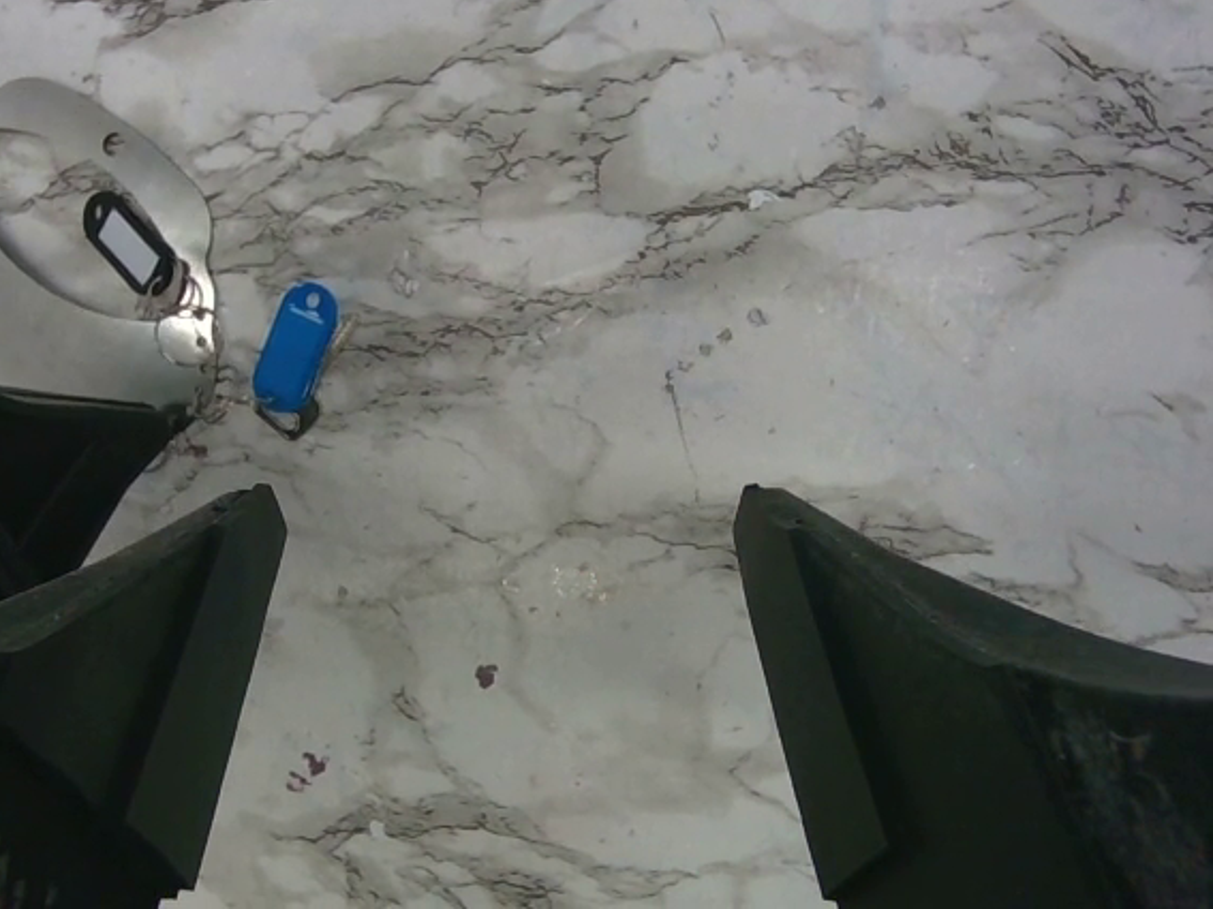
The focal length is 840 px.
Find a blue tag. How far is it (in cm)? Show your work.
Location: (306, 315)
Edge pixels: (273, 412), (318, 285)
Size in the image = √((318 - 273)² + (412 - 285)²) = 135 px
True size ≈ 4.9 cm
Distance from the camera = focal length × true size / size in the image = 840 × 4.9 / 135 = 30.5 cm
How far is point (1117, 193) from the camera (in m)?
0.244
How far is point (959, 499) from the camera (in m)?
0.258
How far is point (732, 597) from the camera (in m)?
0.276
